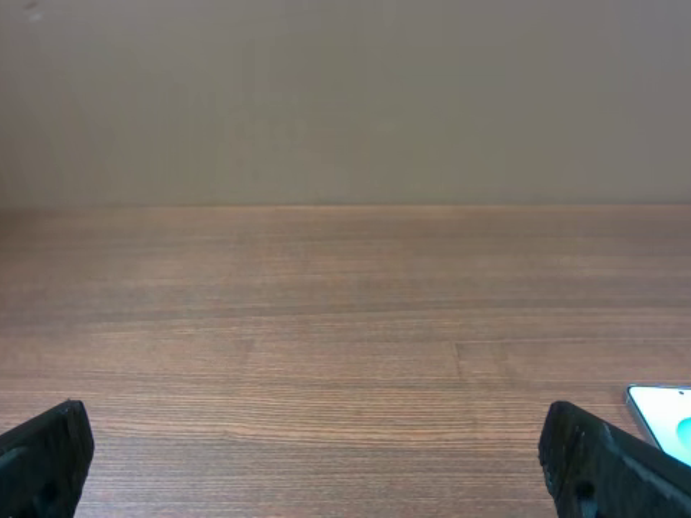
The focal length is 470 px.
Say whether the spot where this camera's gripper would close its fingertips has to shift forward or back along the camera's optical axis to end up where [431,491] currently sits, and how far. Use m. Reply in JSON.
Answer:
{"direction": "forward", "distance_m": 0.174}

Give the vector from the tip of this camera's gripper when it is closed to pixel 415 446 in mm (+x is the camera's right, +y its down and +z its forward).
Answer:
(49, 84, 200)

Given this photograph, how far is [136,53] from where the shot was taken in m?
0.546

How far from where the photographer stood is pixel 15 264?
0.502 metres

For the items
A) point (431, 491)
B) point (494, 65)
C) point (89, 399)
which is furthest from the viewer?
point (494, 65)

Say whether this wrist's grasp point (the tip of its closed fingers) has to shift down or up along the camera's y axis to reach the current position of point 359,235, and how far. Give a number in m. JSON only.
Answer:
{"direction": "up", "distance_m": 0.062}

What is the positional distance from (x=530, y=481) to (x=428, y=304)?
182 millimetres

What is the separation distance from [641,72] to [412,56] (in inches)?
10.43

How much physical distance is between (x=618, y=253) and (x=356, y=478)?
0.394 metres

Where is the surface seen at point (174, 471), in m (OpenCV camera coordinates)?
(-0.104, 0.130, 0.278)

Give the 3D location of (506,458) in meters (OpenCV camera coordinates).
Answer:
(0.098, 0.122, 0.288)

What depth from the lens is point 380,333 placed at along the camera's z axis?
1.298 ft

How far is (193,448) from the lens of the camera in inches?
11.54

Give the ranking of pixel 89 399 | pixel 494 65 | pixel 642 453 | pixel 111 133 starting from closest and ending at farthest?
1. pixel 642 453
2. pixel 89 399
3. pixel 494 65
4. pixel 111 133

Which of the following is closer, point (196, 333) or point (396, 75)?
point (196, 333)

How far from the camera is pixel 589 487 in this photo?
0.270 ft

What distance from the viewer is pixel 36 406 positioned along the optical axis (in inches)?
12.67

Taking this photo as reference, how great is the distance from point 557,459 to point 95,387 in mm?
343

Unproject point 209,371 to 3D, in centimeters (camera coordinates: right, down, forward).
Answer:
(-10.6, 8.8, 35.6)

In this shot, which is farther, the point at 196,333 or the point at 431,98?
the point at 431,98

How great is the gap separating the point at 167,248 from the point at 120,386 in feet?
0.732

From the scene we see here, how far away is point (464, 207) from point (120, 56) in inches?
18.42

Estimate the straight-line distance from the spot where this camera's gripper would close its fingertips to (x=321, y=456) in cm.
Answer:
21.3

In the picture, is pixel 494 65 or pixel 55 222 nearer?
pixel 494 65

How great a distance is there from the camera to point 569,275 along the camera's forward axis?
18.66 inches

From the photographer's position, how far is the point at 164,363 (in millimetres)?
364

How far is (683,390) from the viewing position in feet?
1.073
